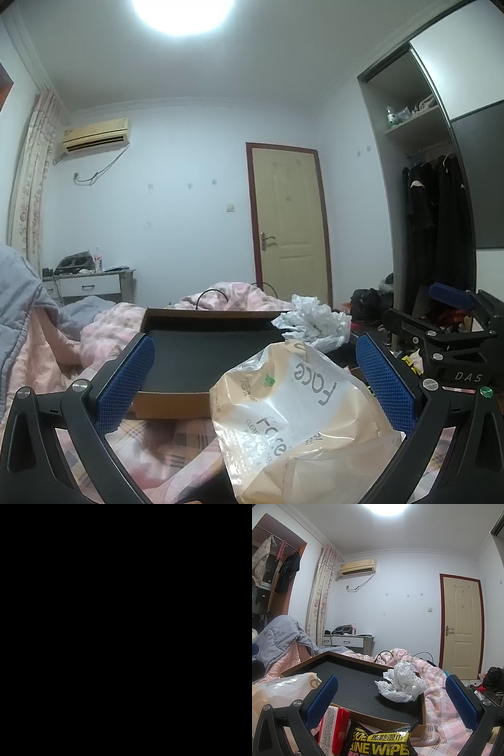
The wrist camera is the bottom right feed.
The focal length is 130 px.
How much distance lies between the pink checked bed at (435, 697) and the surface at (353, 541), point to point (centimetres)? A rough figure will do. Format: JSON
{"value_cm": 283}
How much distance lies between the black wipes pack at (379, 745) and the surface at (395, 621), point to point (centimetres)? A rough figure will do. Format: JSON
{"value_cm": 227}
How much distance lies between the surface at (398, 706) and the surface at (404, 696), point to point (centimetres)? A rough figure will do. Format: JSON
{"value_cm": 3}
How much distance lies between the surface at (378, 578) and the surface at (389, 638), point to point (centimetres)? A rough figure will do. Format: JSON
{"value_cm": 122}
